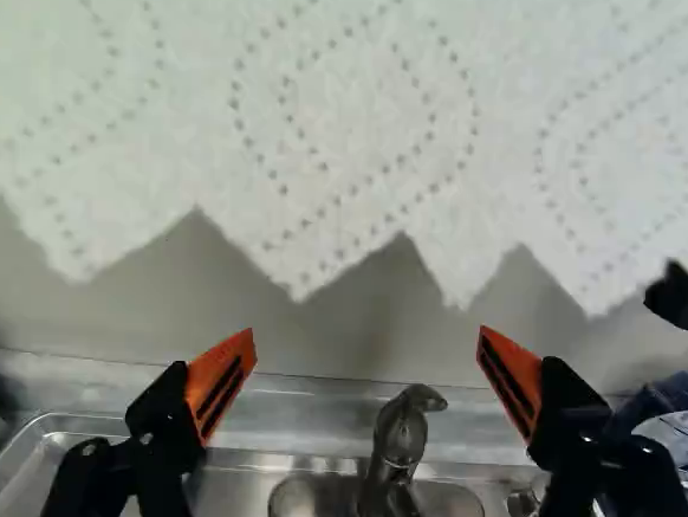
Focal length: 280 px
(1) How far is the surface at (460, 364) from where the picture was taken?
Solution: Looks like 0.349 m.
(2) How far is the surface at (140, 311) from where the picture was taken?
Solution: Looks like 0.332 m.
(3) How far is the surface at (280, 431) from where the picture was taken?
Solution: Looks like 0.391 m.
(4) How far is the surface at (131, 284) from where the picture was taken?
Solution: Looks like 0.312 m.
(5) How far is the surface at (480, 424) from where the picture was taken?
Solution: Looks like 0.368 m.
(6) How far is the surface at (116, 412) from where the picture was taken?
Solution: Looks like 0.388 m.
